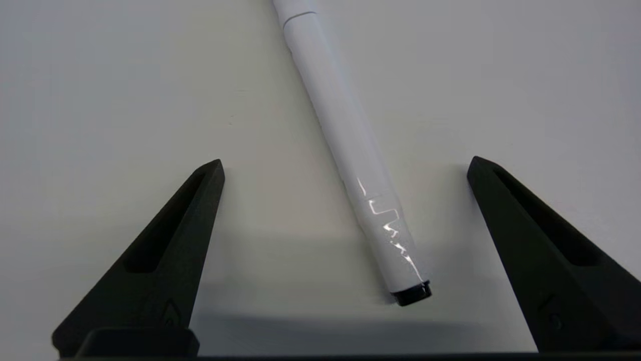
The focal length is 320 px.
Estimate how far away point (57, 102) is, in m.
0.144
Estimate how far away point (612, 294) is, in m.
0.066
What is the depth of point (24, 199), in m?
0.131
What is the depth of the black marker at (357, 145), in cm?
13.2
